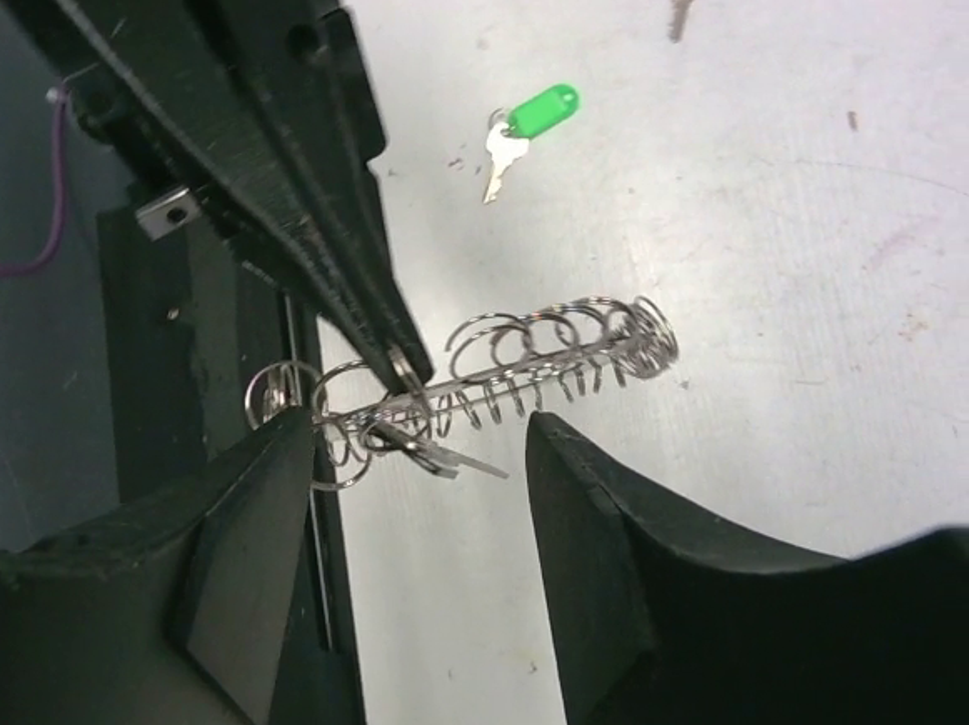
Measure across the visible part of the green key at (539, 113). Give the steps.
Physical span ≈ 4.9 cm
Endpoints: (509, 132), (576, 91)
Apparent span = √((576 - 509)² + (132 - 91)²) = 79 px
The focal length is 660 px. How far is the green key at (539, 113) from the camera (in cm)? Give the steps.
Distance = focal length × physical span / apparent span = 660 × 4.9 / 79 = 40.9 cm
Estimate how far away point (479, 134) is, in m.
0.432
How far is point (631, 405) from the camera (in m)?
0.393
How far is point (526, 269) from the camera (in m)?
0.416
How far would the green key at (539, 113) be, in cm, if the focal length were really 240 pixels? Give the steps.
Distance = focal length × physical span / apparent span = 240 × 4.9 / 79 = 14.9 cm
